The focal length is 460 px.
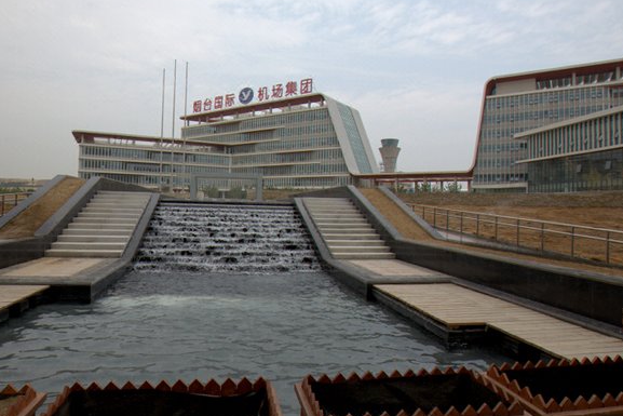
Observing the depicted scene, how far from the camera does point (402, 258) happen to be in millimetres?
16594

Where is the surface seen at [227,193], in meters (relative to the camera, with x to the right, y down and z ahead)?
(-12.24, -2.04, 65.47)

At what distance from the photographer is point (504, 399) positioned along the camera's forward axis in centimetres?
339

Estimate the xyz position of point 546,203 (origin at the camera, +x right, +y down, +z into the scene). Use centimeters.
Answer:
(1445, -29, 2877)

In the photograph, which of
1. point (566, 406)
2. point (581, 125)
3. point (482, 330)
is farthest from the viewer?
point (581, 125)

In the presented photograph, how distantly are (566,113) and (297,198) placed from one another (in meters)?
73.1

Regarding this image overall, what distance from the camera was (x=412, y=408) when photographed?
3.65 m

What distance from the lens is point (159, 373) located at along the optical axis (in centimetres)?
649

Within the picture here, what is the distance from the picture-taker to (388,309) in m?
10.8

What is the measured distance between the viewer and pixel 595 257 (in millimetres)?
13226

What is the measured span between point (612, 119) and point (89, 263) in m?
57.5

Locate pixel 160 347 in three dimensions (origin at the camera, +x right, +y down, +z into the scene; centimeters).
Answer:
(-253, 232, 762)

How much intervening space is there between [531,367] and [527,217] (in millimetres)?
19516

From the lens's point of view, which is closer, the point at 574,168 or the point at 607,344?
the point at 607,344

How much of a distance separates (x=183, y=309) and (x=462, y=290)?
6.64 m

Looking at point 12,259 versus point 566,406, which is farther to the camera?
point 12,259

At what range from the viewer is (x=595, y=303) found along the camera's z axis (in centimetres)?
817

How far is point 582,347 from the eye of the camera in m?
6.78

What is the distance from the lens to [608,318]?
25.9 feet

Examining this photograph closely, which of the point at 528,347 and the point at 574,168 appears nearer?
the point at 528,347

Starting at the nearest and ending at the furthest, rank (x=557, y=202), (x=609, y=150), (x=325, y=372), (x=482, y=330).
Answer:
(x=325, y=372) → (x=482, y=330) → (x=557, y=202) → (x=609, y=150)

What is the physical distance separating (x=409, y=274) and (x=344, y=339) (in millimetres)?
5066

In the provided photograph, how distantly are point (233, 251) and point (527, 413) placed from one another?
14697 millimetres
